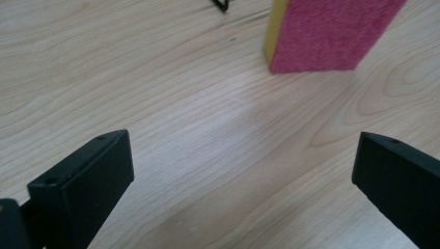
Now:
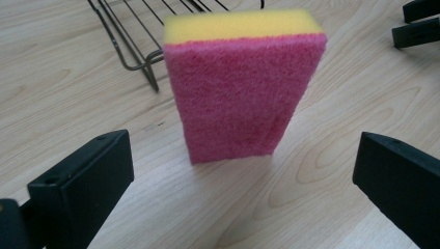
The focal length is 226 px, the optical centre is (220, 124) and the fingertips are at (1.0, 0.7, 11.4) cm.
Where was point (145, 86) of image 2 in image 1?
[211, 7]
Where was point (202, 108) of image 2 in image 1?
out of view
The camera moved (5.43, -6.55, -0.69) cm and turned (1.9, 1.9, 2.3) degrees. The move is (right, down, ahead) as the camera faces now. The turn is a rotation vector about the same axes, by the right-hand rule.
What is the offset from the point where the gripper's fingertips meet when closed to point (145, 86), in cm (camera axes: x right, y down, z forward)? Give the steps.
Match in image 1: (211, 7)
Lens distortion: small
Without the rotation = (211, 7) rotated by (-1.9, -1.9, -2.3) degrees = (199, 17)
Parallax in y = 17 − 86 = -69 px
Pixels from centre = 17 − 124 = -107 px
Depth = (focal length × move down − pixels from centre × move ahead) / parallax = (226 × (-6.55) − (-107) × (-0.69)) / (-69) = (-1480.3 − 73.83) / (-69) = -1554.13 / (-69) = 22.5 cm
Right of the camera = (x − centre x) × depth / focal length = (145 − 220) × 22.5 / 226 = -7.5 cm
Down from the camera = (y − centre y) × depth / focal length = (86 − 124) × 22.5 / 226 = -3.8 cm
Offset = (right, down, depth) − fingertips = (-7.5, -3.8, 22.5) − (1.0, 0.7, 11.4) = (-8.5, -4.5, 11.1) cm
Would the fingertips close on that exact spot? no
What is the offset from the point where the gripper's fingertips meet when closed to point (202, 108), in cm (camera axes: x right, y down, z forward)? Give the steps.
Match in image 1: out of view, so can't triangulate
Depth ≈ 11.7 cm
Right of the camera = (x − centre x) × depth / focal length = (202 − 220) × 11.7 / 226 = -0.9 cm
Down from the camera = (y − centre y) × depth / focal length = (108 − 124) × 11.7 / 226 = -0.8 cm
Offset = (right, down, depth) − fingertips = (-0.9, -0.8, 11.7) − (1.0, 0.7, 11.4) = (-1.9, -1.5, 0.3) cm
Would the fingertips close on that exact spot? maybe
